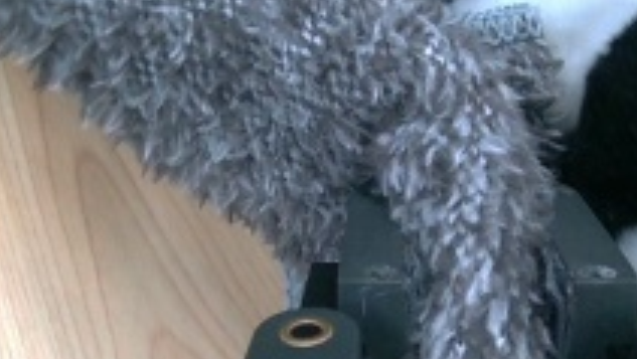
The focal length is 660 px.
| the spot at pixel (236,351) distance from viewpoint | 161 millimeters. |
| range to the spot at pixel (152,185) | 186 millimeters. |
| distance from camera to the spot at pixel (623,227) | 86 millimeters. |
| estimated depth of the spot at pixel (110,297) | 172 millimeters. |
| 3D dist the spot at pixel (152,185) to the spot at pixel (463,167) | 120 millimeters. |
| depth of the spot at pixel (463,167) | 85 millimeters. |
